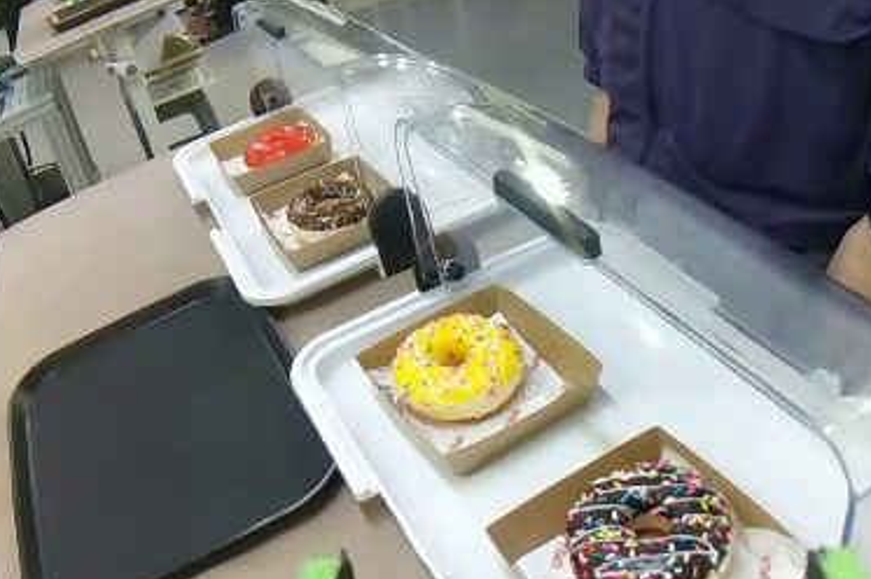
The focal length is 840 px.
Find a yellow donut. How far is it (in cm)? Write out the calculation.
Location: (456, 367)
Edge pixels: (393, 368), (524, 368)
Apparent size = 524 - 393 = 131 px
Physical size ≈ 9.4 cm
Depth = focal length × physical size / apparent size = 840 × 9.4 / 131 = 60.3 cm
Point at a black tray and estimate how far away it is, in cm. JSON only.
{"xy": [164, 442], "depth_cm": 61.8}
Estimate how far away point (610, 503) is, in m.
0.46
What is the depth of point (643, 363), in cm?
61.3
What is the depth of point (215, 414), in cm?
64.0
